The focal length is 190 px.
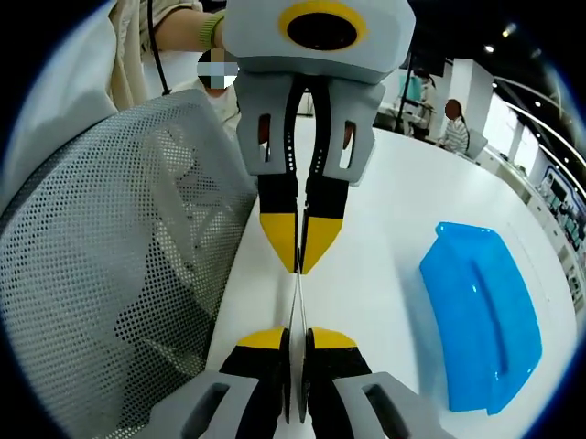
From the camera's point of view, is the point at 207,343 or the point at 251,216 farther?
the point at 251,216

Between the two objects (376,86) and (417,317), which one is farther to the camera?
(417,317)

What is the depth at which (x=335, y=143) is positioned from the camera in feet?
0.313

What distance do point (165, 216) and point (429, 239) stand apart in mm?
283

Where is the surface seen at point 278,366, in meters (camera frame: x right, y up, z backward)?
(-0.007, -0.055, -0.066)

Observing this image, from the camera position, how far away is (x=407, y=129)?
1.732 meters

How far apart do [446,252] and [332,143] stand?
5.02 inches

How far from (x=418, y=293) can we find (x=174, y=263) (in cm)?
21.8

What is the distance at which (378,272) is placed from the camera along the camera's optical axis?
0.534 ft

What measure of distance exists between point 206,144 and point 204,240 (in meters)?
0.101

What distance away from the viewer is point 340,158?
0.099 m

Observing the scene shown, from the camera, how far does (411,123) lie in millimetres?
1649

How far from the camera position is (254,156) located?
3.97 inches

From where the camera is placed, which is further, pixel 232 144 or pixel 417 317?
pixel 232 144

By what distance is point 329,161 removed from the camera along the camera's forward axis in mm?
100

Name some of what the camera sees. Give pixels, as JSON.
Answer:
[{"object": "mesh chair", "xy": [120, 275]}]

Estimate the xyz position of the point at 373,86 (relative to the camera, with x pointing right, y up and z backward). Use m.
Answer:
(0.043, 0.082, -0.077)

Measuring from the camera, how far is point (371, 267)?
166mm
